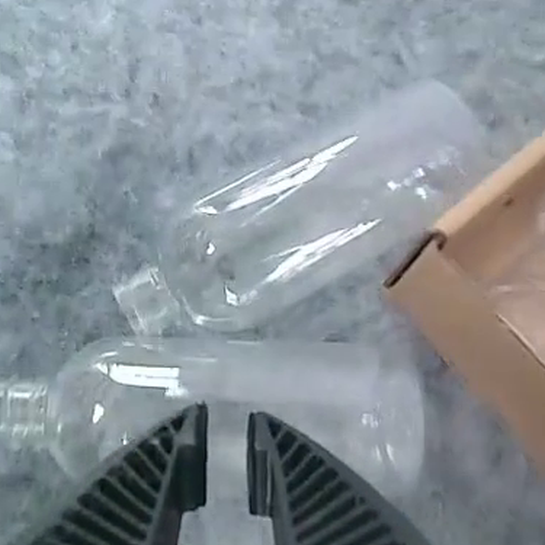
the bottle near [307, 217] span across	2 in
